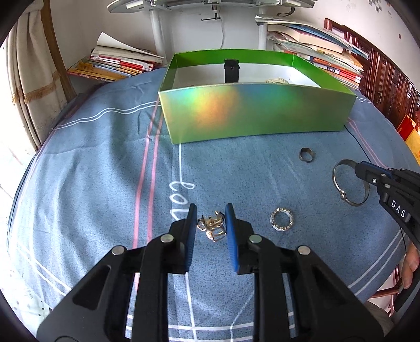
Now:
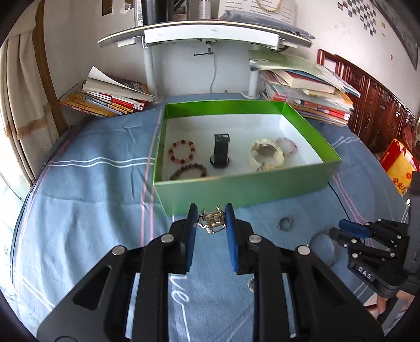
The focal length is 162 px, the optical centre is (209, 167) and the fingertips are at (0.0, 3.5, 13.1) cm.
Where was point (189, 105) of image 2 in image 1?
[198, 53]
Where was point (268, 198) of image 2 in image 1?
[284, 130]
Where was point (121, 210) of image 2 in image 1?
[123, 146]
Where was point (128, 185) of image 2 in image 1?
[134, 125]
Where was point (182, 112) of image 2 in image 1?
[192, 61]
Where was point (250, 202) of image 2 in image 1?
[266, 132]
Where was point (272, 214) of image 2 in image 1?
[291, 145]
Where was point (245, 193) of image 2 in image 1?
[259, 123]
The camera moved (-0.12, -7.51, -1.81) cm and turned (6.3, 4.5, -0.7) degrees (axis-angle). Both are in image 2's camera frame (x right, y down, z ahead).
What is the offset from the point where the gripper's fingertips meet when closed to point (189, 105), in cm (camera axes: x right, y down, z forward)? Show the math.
Same point in image 1: (198, 53)
Lens distortion: too large to triangulate
Depth by eye ~ 30.9 cm
Right of the camera ~ -4.0 cm
Down from the camera ~ -12.5 cm
Offset = (right, down, depth) - fingertips = (-4.0, -12.5, 30.9) - (0.0, 3.5, 13.1) = (-4.0, -16.0, 17.8) cm
Is that point where the fingertips would close? no
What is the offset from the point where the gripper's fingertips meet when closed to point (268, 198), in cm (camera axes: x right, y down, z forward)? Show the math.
Same point in image 1: (284, 130)
Lens distortion: too large to triangulate
Depth by eye ~ 22.1 cm
Right of the camera ~ 8.5 cm
Down from the camera ~ 4.5 cm
Offset = (right, down, depth) - fingertips = (8.5, 4.5, 22.1) - (0.0, 3.5, 13.1) = (8.5, 1.0, 9.0) cm
Is that point where the fingertips would close? no
